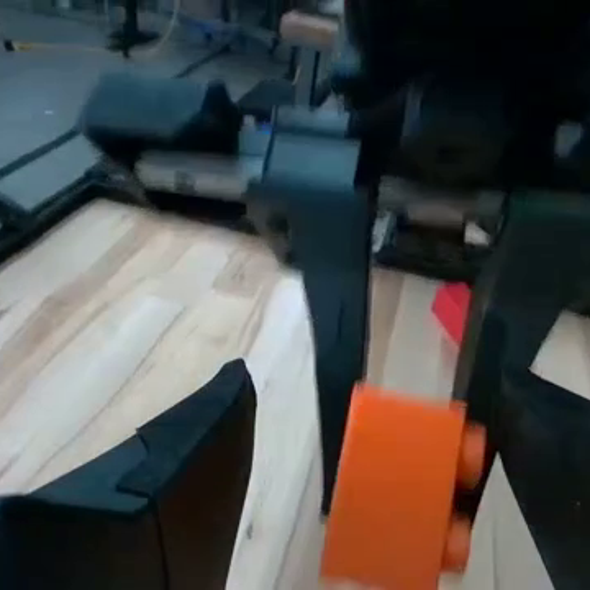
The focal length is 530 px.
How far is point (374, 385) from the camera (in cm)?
42.6
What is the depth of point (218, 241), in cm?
56.7
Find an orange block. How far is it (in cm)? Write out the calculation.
Location: (395, 477)
Edge pixels: (338, 482), (451, 502)
Span in the image = sqrt((451 - 338)^2 + (502 - 482)^2) = 115 px
Actual span ≈ 1.9 cm
Depth = focal length * actual span / span in the image = 530 * 1.9 / 115 = 8.8 cm
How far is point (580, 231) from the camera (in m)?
0.114
